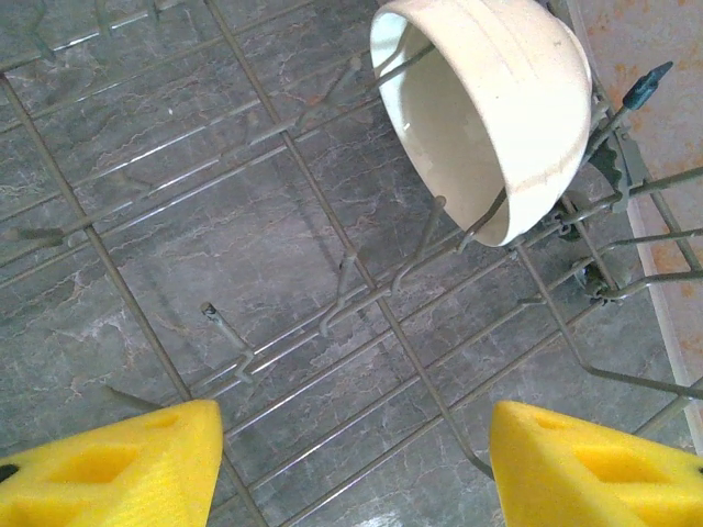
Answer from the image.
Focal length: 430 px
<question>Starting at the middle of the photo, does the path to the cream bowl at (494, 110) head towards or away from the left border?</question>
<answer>away from</answer>
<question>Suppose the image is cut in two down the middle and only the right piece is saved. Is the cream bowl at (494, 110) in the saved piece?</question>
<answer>yes</answer>
